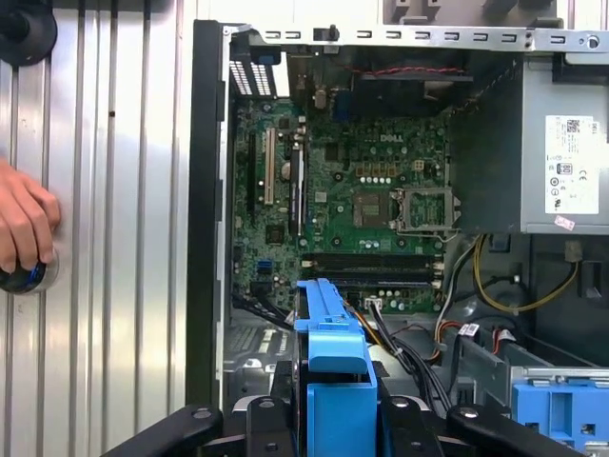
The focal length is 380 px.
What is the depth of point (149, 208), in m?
0.461
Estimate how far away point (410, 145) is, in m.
0.439
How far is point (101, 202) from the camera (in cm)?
46.2
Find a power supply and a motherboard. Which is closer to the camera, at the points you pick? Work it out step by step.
Power supply: pixel (560, 162), depth ≈ 29.7 cm
Motherboard: pixel (370, 199), depth ≈ 43.7 cm
Depths: 29.7 < 43.7
Closer to the camera: power supply
